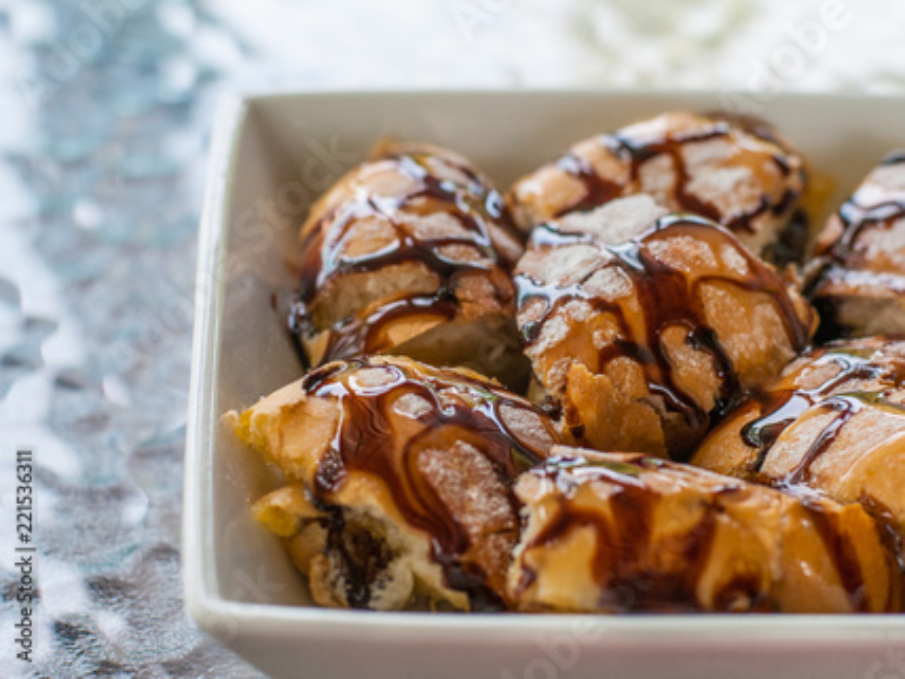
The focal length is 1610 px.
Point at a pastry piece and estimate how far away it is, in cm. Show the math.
Location: (692, 544)
Opposite edges: (527, 523), (899, 565)
Apparent size = √((899 - 527)² + (565 - 523)²) = 374 px
Actual size ≈ 7.3 cm
Depth = focal length · actual size / apparent size = 1610 · 7.3 / 374 = 31.4 cm
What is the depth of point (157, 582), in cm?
38.5
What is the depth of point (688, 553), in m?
0.311
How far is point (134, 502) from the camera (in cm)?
40.5
